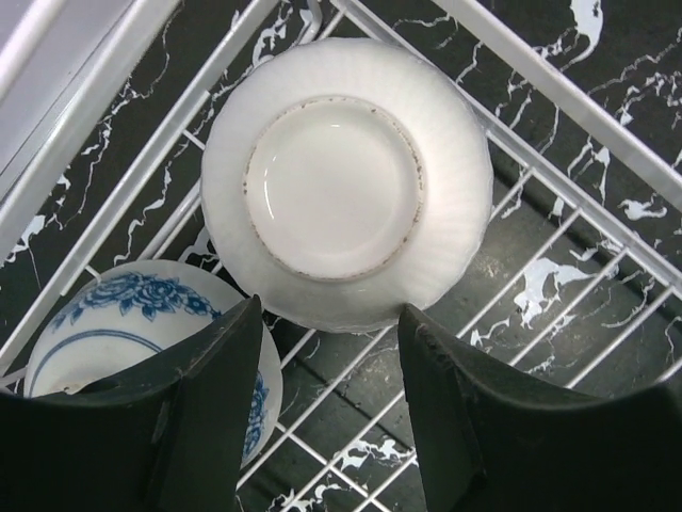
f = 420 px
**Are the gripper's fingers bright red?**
No, they're black

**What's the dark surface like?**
Black with white marble-like veins

**the depth at the blue-and-white bowl at (117, 336)? Measure in mm. Roughly is fine. Just the number.**
158

**Find the depth of the white bowl at (346, 181). Measure in mm. Roughly is fine. Just the number.**
132

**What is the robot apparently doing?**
Handling dishes on a rack

**How far is point (609, 240) from me, looking through this camera? Measure in mm. Roughly is fine. Just the number.**
221

**For this image, determine the depth of point (382, 355). Measure in mm. Roughly is fine. Just the number.**
243

